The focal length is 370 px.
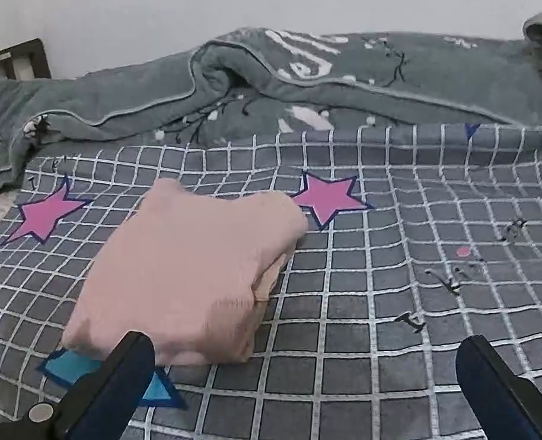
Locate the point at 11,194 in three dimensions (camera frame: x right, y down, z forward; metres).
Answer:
(-0.603, -0.065, 0.689)

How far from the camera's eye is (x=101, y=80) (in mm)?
747

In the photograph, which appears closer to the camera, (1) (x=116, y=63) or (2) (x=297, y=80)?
(2) (x=297, y=80)

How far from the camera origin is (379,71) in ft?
1.923

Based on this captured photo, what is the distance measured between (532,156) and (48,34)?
1.469 metres

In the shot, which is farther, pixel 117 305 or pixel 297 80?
pixel 297 80

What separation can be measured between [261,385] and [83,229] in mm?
385

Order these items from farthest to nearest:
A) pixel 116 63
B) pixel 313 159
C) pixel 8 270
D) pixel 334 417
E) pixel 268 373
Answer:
pixel 116 63
pixel 313 159
pixel 8 270
pixel 268 373
pixel 334 417

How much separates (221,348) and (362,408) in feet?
0.365

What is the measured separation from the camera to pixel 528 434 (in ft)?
0.181

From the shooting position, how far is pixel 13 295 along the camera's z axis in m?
0.380

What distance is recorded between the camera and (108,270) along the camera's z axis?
0.320 m

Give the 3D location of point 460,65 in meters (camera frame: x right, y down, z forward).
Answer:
(0.335, -0.285, 0.556)

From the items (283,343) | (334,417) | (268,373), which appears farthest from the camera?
(283,343)

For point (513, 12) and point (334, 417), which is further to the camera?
point (513, 12)

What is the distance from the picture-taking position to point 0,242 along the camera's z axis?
499 mm

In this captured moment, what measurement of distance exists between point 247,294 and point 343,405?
0.355 ft

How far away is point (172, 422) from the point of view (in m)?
0.243

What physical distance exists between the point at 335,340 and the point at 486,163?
396mm

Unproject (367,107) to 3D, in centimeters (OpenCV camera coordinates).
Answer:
(15.3, -18.3, 55.8)

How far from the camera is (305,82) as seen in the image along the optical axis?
596 millimetres

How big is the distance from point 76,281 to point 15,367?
0.136 metres

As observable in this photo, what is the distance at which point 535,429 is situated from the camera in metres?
0.054
